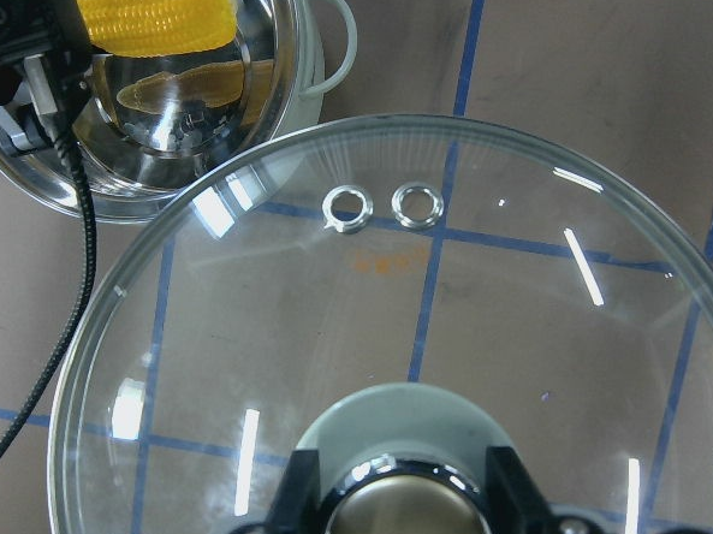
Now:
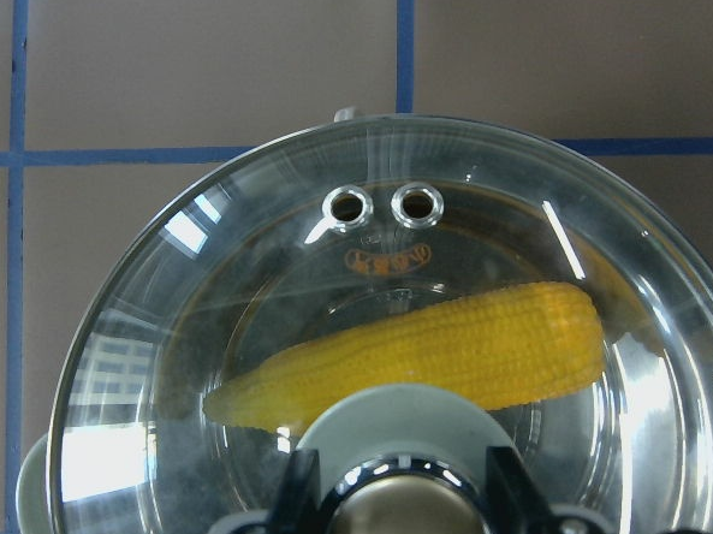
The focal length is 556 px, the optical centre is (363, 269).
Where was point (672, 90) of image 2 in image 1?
out of view
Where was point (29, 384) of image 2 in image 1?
out of view
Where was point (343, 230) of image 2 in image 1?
out of view
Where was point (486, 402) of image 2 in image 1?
[188, 44]
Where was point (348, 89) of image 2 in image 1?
out of view
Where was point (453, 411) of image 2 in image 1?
moved
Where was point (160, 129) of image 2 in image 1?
out of view
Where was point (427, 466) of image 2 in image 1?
moved
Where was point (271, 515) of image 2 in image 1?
on the gripper
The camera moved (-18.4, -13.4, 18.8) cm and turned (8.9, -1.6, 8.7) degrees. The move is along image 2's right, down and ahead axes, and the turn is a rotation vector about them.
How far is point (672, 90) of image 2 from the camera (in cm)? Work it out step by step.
Same point in image 1: out of view, so can't triangulate
Estimated depth ≈ 32.0 cm
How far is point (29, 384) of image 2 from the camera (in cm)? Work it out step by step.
Same point in image 1: out of view, so can't triangulate
Estimated depth ≈ 34.3 cm
